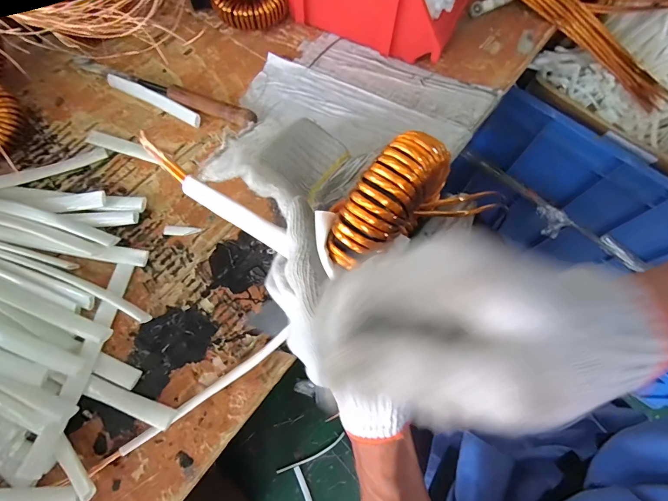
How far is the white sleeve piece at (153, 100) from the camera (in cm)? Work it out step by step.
Edge pixels: (106, 76), (201, 122)
Physical size ~ 13.8 cm
Apparent size = sqrt((201 - 106)**2 + (122 - 76)**2) = 106 px
Focal length ~ 350 px
Distance = focal length * physical size / apparent size = 350 * 13.8 / 106 = 45.6 cm
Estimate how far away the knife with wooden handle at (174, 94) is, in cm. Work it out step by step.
Edge pixels: (76, 63), (255, 123)
Physical size ~ 24.8 cm
Apparent size = sqrt((255 - 76)**2 + (123 - 63)**2) = 189 px
Distance = focal length * physical size / apparent size = 350 * 24.8 / 189 = 45.9 cm
